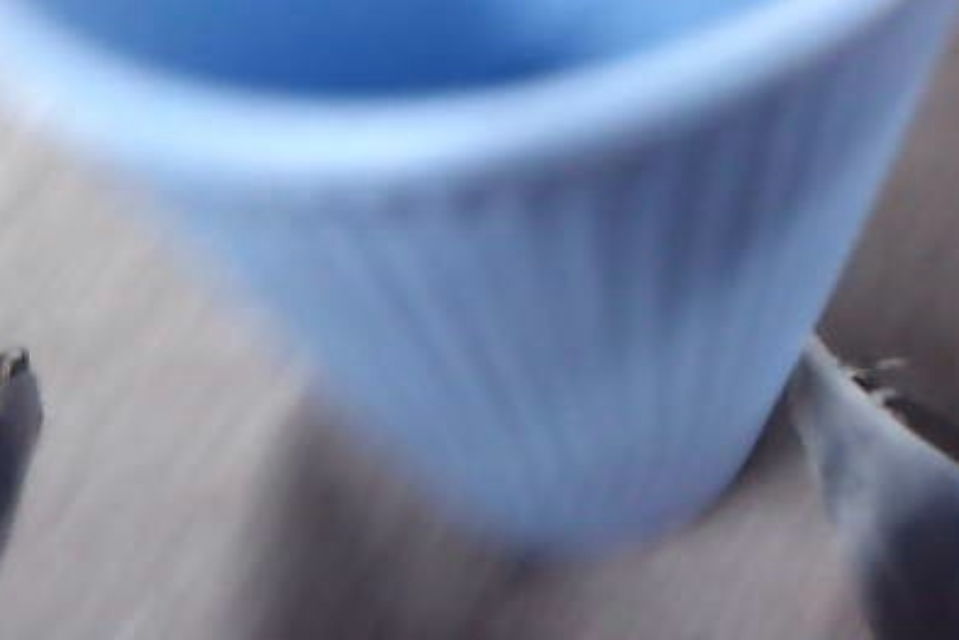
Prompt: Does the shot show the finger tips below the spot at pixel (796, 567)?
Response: no

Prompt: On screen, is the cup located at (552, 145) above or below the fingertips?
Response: above

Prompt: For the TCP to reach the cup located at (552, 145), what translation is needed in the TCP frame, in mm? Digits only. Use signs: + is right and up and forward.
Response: [6, 53, -63]

